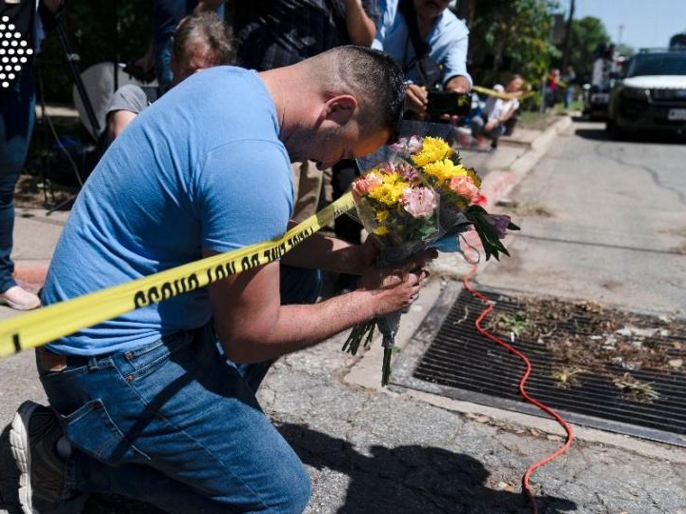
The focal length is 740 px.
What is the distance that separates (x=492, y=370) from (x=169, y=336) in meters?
2.07

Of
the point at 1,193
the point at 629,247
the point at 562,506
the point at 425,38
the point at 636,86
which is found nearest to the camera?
the point at 562,506

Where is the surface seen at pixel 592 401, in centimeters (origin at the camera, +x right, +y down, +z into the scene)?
(112, 65, 341)

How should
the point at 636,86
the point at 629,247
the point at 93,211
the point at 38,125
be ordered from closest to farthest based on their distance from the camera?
the point at 93,211 → the point at 629,247 → the point at 38,125 → the point at 636,86

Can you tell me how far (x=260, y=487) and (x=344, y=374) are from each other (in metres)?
1.46

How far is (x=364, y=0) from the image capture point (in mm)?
4134

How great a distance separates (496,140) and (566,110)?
14.2 m

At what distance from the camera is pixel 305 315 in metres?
2.05

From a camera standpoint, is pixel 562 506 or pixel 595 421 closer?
pixel 562 506

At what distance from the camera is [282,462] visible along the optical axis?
2094mm

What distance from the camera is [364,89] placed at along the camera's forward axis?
2.01m

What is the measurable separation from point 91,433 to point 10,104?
90.5 inches

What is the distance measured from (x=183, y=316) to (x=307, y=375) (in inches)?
57.5

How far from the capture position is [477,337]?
4083 millimetres

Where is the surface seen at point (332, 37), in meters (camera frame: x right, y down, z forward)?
(-0.06, -1.20, 4.08)

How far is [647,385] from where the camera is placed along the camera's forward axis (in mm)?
3558

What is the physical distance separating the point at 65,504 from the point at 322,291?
7.83ft

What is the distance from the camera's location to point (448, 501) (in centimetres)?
261

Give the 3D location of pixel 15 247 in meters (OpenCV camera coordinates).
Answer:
(-2.24, -0.07, 5.00)

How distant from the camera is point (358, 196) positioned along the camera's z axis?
2450 mm

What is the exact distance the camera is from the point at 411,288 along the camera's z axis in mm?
2347

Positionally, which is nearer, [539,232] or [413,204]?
[413,204]

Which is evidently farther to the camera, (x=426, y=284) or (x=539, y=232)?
(x=539, y=232)
